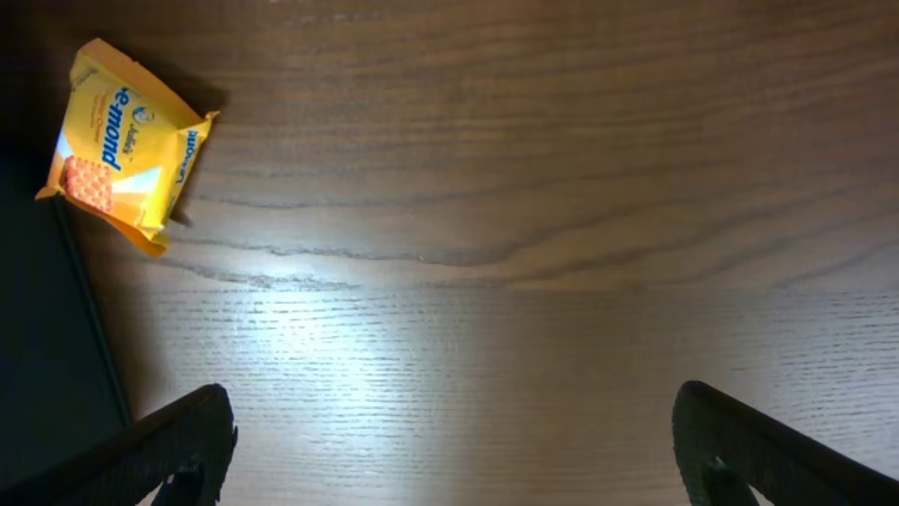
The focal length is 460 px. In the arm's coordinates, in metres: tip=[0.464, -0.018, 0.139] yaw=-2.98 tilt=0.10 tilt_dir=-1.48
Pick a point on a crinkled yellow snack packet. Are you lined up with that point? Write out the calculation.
Crinkled yellow snack packet: at (132, 135)
Spot straight below the gripper: (445, 226)
Offset right in the picture ≈ -0.136 m
Offset up in the picture ≈ 0.048 m
Picture right, in the arm's axes = (cos(yaw), sin(yaw)) = (cos(-2.98), sin(-2.98)) = (-0.987, -0.161)
Picture up, in the arm's axes = (-sin(yaw), cos(yaw)) = (0.161, -0.987)
Move = offset right × picture right + offset up × picture up = -0.136 × (-0.987, -0.161) + 0.048 × (0.161, -0.987) = (0.142, -0.025) m
Target = tip + move = (0.464, -0.018) + (0.142, -0.025) = (0.606, -0.043) m
Distance to move = √(0.142² + (-0.025)²) = 0.144 m
Lined up (within 0.02 m)? 0.144 ≥ 0.02, so no
